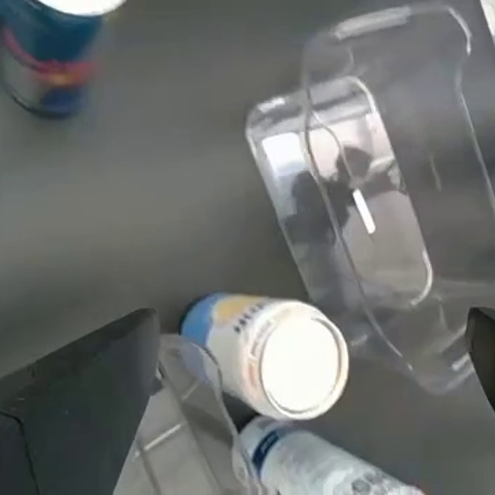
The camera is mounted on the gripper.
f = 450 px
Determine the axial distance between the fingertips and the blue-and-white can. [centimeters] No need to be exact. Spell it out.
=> Ten centimetres
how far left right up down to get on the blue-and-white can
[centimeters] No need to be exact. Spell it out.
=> Left zero centimetres, down eight centimetres
